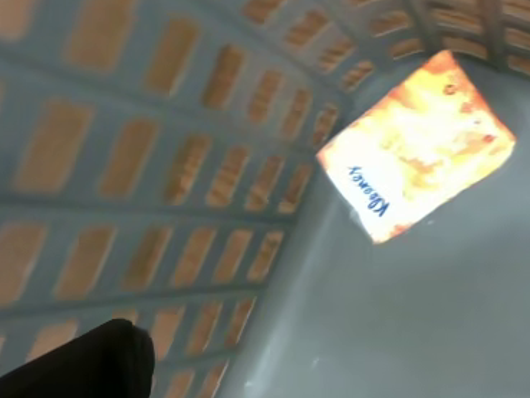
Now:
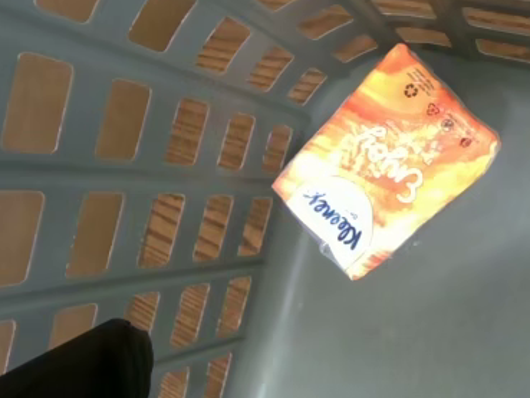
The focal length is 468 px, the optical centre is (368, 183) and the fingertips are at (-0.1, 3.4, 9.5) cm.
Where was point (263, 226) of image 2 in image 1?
[298, 191]
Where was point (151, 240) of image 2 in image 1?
[218, 183]
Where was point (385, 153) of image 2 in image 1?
[420, 139]
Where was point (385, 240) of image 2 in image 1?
[409, 213]
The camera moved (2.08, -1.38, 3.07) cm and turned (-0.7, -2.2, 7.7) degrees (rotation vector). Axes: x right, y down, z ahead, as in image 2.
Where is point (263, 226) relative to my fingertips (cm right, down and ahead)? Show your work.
In image 1: (298, 191)
Lens distortion: small
With the camera's turn undone = (298, 191) rotated by (0.7, 2.2, -7.7) degrees = (318, 193)
Shift in x = 318 - 263 = 55 px
Pixels from centre = 318 - 368 = -50 px
Depth = (focal length * move right - pixels from centre * move ahead) / shift = (468 * 2.08 - (-50) * 3.07) / 55 = (973.44 - (-153.5)) / 55 = 1126.94 / 55 = 20.5 cm
Right of the camera = (x - centre x) * depth / focal length = (263 - 368) * 20.5 / 468 = -4.6 cm
Down from the camera = (y - centre y) * depth / focal length = (226 - 183) * 20.5 / 468 = 1.9 cm
Offset = (right, down, depth) - fingertips = (-4.6, 1.9, 20.5) - (-0.1, 3.4, 9.5) = (-4.5, -1.5, 11.0) cm
Between the fingers? no
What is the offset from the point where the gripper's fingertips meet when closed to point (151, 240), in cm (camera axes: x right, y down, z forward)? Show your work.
In image 1: (218, 183)
Lens distortion: small
With the camera's turn undone = (218, 183) rotated by (0.7, 2.2, -7.7) degrees = (239, 196)
Shift in x = 239 - 151 = 88 px
Pixels from centre = 239 - 368 = -129 px
Depth = (focal length * move right - pixels from centre * move ahead) / shift = (468 * 2.08 - (-129) * 3.07) / 88 = (973.44 - (-396.03)) / 88 = 1369.47 / 88 = 15.6 cm
Right of the camera = (x - centre x) * depth / focal length = (151 - 368) * 15.6 / 468 = -7.2 cm
Down from the camera = (y - centre y) * depth / focal length = (240 - 183) * 15.6 / 468 = 1.9 cm
Offset = (right, down, depth) - fingertips = (-7.2, 1.9, 15.6) - (-0.1, 3.4, 9.5) = (-7.1, -1.5, 6.1) cm
Between the fingers? no
